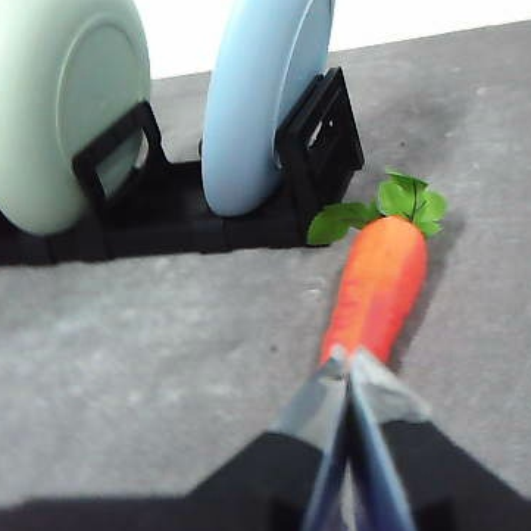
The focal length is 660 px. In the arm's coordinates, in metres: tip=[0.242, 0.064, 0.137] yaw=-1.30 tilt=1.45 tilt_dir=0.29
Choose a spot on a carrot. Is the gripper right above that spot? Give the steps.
Carrot: at (375, 290)
Going straight down, the gripper lands: below the image
Error right in the image ≈ -0.003 m
Error up in the image ≈ 0.167 m
Image right, in the arm's axes = (cos(yaw), sin(yaw)) = (cos(-1.30), sin(-1.30)) = (0.267, -0.964)
Image up, in the arm's axes = (-sin(yaw), cos(yaw)) = (0.964, 0.267)
Move = error right · image right + error up · image up = -0.003 · (0.267, -0.964) + 0.167 · (0.964, 0.267) = (0.160, 0.047) m
Goal = tip + move = (0.242, 0.064) + (0.160, 0.047) = (0.402, 0.111) m
Length of the move = √(0.160² + 0.047²) = 0.167 m
Lined up (within 0.02 m)? 0.167 ≥ 0.02, so no
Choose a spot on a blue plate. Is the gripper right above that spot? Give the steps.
Blue plate: at (266, 55)
Going straight down, the gripper lands: below the image
Error right in the image ≈ -0.039 m
Error up in the image ≈ 0.243 m
Image right, in the arm's axes = (cos(yaw), sin(yaw)) = (cos(-1.30), sin(-1.30)) = (0.267, -0.964)
Image up, in the arm's axes = (-sin(yaw), cos(yaw)) = (0.964, 0.267)
Move = error right · image right + error up · image up = -0.039 · (0.267, -0.964) + 0.243 · (0.964, 0.267) = (0.224, 0.102) m
Goal = tip + move = (0.242, 0.064) + (0.224, 0.102) = (0.466, 0.166) m
Length of the move = √(0.224² + 0.102²) = 0.246 m
Lined up (within 0.02 m)? 0.246 ≥ 0.02, so no
